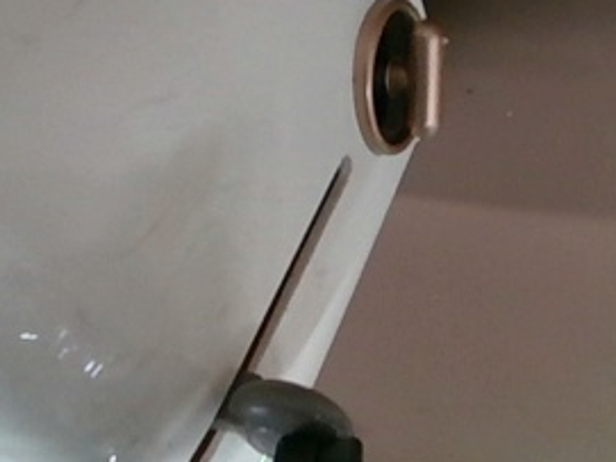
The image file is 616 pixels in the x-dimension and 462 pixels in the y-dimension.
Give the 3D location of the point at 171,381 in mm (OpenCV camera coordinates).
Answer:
(-24, 26, 160)

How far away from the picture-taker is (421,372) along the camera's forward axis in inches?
18.10

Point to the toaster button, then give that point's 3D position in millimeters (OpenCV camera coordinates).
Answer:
(285, 408), at (-4, 31, 159)

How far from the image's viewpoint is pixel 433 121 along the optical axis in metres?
0.216

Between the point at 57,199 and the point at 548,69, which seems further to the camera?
the point at 548,69

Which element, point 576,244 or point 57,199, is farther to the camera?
point 576,244

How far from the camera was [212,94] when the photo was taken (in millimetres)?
168

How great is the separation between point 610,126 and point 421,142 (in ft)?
0.225

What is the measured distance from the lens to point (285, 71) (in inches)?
7.22

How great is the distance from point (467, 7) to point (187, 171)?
122 mm

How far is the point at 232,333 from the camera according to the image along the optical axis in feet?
0.566

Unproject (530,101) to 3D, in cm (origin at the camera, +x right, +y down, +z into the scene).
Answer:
(7.0, -4.1, 26.8)

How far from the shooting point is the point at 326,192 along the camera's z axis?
7.82 inches

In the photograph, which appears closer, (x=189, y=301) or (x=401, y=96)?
(x=189, y=301)

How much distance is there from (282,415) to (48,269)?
48 mm

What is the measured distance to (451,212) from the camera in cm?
33.4

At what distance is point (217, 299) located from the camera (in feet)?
0.551

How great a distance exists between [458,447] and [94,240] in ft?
1.363
